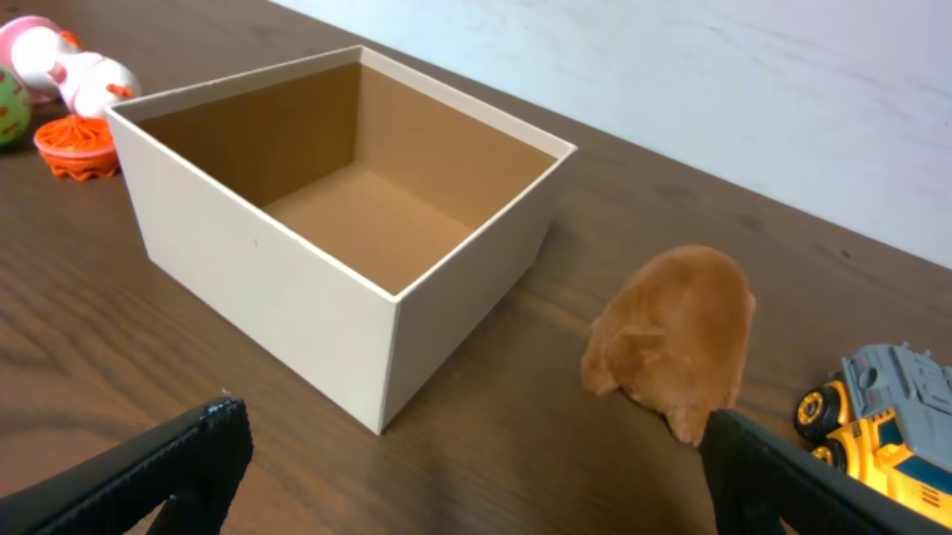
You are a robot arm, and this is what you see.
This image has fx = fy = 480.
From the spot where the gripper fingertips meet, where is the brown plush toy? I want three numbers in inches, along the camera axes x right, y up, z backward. (4.1, -0.4, -6.3)
